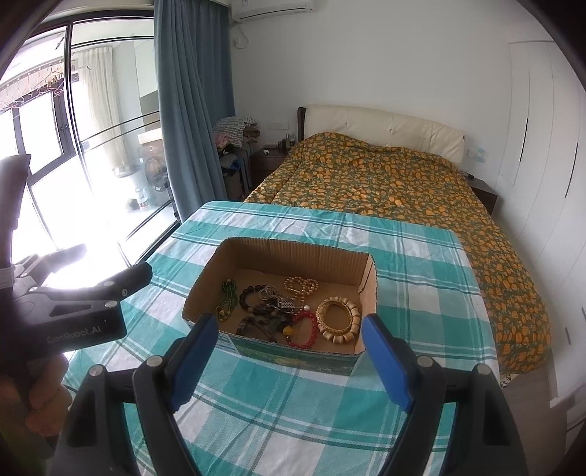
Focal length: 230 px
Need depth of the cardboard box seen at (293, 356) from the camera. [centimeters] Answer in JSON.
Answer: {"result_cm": 30}
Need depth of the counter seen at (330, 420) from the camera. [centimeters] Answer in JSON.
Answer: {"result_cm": 26}
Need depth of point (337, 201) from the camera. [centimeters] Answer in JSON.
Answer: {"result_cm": 133}
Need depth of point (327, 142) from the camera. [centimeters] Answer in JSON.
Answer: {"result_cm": 184}
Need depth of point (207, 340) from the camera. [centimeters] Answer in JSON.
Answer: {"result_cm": 11}
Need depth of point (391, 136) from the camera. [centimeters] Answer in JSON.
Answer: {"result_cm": 177}
